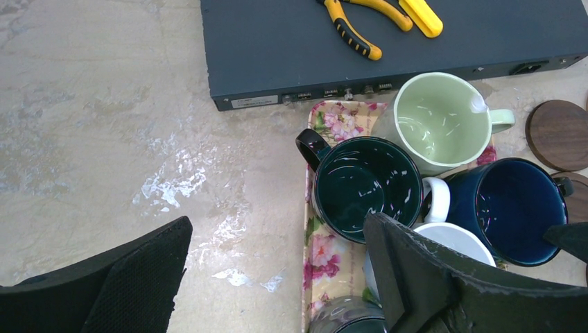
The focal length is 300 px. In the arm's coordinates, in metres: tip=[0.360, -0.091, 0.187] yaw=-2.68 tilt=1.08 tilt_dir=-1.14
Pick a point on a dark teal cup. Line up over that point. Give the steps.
Dark teal cup: pixel (368, 183)
Spot straight below the gripper: (280, 232)
Error right in the image ≈ 0.091 m
Error up in the image ≈ 0.050 m
Image right, in the arm's axes = (cos(yaw), sin(yaw)) = (cos(-2.68), sin(-2.68)) = (-0.895, -0.445)
Image up, in the arm's axes = (-sin(yaw), cos(yaw)) = (0.445, -0.895)
Move = error right * image right + error up * image up = 0.091 * (-0.895, -0.445) + 0.050 * (0.445, -0.895) = (-0.059, -0.085) m
Target = tip + move = (0.360, -0.091) + (-0.059, -0.085) = (0.301, -0.176) m
Distance to move = sqrt((-0.059)^2 + (-0.085)^2) = 0.103 m
Lined up before the move (within 0.02 m)? 0.103 >= 0.02, so no
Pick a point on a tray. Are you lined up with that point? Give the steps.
Tray: pixel (342, 121)
Spot straight below the gripper: (280, 232)
Error right in the image ≈ 0.067 m
Error up in the image ≈ 0.125 m
Image right, in the arm's axes = (cos(yaw), sin(yaw)) = (cos(-2.68), sin(-2.68)) = (-0.895, -0.445)
Image up, in the arm's axes = (-sin(yaw), cos(yaw)) = (0.445, -0.895)
Move = error right * image right + error up * image up = 0.067 * (-0.895, -0.445) + 0.125 * (0.445, -0.895) = (-0.004, -0.142) m
Target = tip + move = (0.360, -0.091) + (-0.004, -0.142) = (0.356, -0.233) m
Distance to move = sqrt((-0.004)^2 + (-0.142)^2) = 0.142 m
Lined up (within 0.02 m)? 0.142 >= 0.02, so no
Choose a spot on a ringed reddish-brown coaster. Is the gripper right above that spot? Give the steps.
Ringed reddish-brown coaster: pixel (556, 128)
Spot straight below the gripper: (280, 232)
Error right in the image ≈ 0.328 m
Error up in the image ≈ 0.124 m
Image right, in the arm's axes = (cos(yaw), sin(yaw)) = (cos(-2.68), sin(-2.68)) = (-0.895, -0.445)
Image up, in the arm's axes = (-sin(yaw), cos(yaw)) = (0.445, -0.895)
Move = error right * image right + error up * image up = 0.328 * (-0.895, -0.445) + 0.124 * (0.445, -0.895) = (-0.238, -0.257) m
Target = tip + move = (0.360, -0.091) + (-0.238, -0.257) = (0.122, -0.348) m
Distance to move = sqrt((-0.238)^2 + (-0.257)^2) = 0.350 m
Lined up (within 0.02 m)? 0.350 >= 0.02, so no
